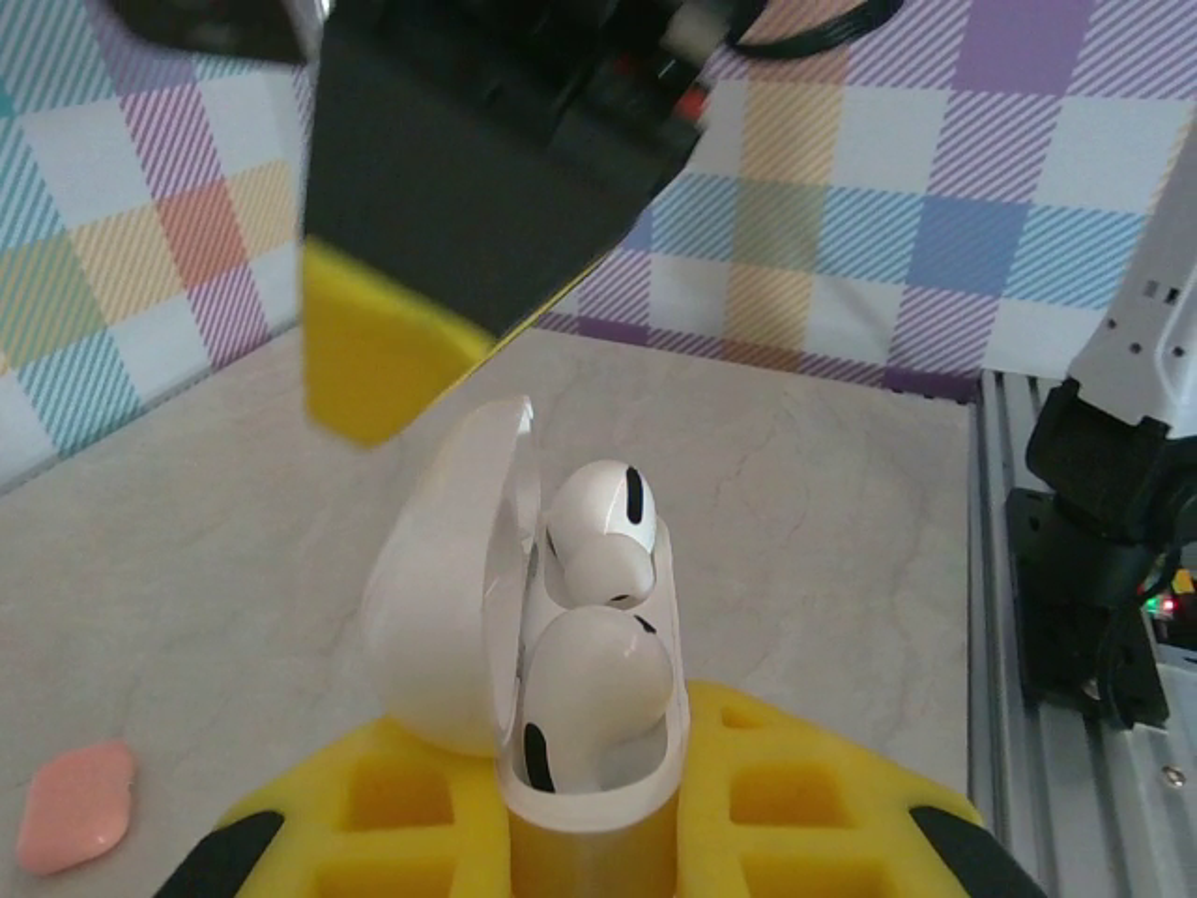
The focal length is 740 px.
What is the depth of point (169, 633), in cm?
45.7
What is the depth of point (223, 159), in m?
0.735
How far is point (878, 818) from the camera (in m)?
0.059
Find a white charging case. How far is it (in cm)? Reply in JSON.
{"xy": [455, 608], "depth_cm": 6.2}
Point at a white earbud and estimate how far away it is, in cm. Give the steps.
Location: (601, 668)
Edge pixels: (597, 607), (597, 790)
Size in pixels = 790 − 607 = 183 px
Physical size ≈ 1.7 cm
Depth = focal length × physical size ÷ size in pixels = 740 × 1.7 ÷ 183 = 6.9 cm
